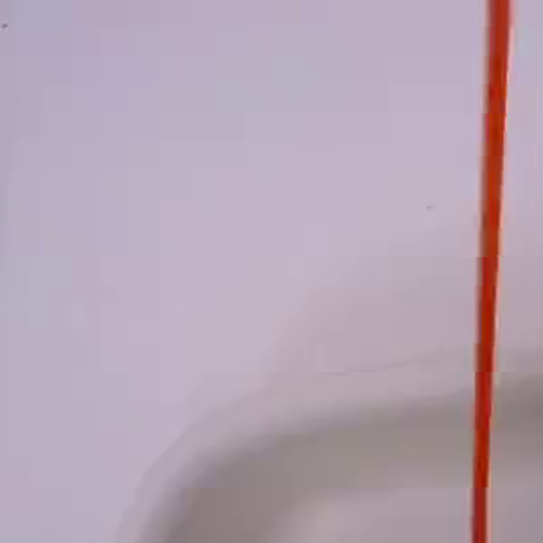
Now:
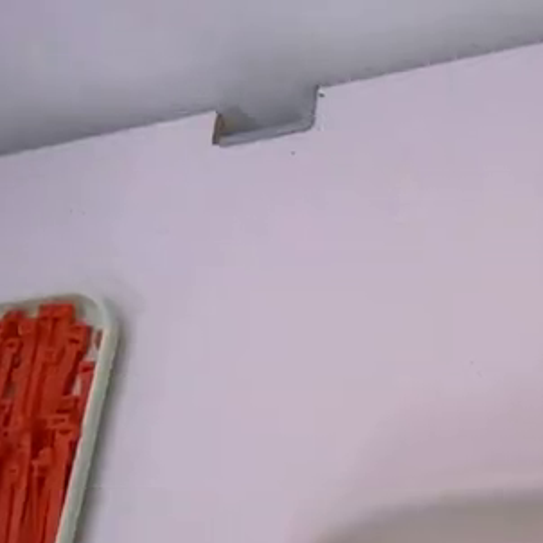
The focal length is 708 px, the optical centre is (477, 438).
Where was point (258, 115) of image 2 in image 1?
out of view
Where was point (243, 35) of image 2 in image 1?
out of view
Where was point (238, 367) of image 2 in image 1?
[107, 214]
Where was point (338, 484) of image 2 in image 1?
[246, 379]
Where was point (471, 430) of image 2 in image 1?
[431, 300]
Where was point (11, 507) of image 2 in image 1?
out of view
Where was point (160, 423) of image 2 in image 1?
[7, 295]
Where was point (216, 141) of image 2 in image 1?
out of view
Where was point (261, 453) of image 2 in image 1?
[141, 337]
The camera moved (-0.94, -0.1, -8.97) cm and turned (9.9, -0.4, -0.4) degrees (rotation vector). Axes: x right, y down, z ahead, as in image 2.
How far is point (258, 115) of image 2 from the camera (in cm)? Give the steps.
Match in image 1: out of view, so can't triangulate
Depth by eye ≈ 42.7 cm
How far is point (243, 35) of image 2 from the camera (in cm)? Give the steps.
Match in image 1: out of view, so can't triangulate
Depth by eye ≈ 39.5 cm
